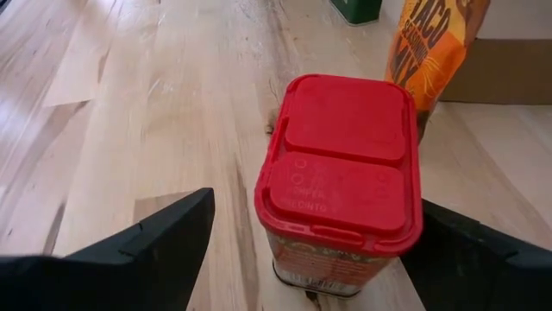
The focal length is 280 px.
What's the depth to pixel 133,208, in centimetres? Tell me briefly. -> Somewhere near 17.1 cm.
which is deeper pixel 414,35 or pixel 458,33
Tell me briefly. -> Pixel 414,35, I'd say.
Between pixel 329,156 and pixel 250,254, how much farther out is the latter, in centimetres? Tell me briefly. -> Pixel 250,254 sits 6.5 cm further back.
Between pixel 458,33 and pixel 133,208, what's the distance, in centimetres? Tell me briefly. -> Roughly 18.9 cm.
